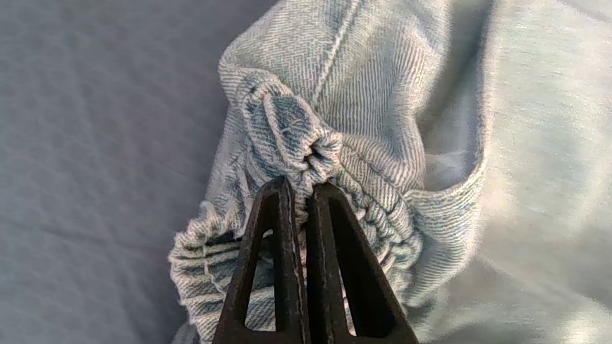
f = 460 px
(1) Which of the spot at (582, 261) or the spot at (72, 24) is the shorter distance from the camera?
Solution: the spot at (72, 24)
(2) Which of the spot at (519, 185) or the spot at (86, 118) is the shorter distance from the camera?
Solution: the spot at (86, 118)
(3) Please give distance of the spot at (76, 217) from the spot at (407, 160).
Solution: 0.114 m
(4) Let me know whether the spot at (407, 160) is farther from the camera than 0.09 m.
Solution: yes
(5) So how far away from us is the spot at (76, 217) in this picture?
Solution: 0.152 m
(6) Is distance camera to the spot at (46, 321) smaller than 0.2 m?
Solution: yes
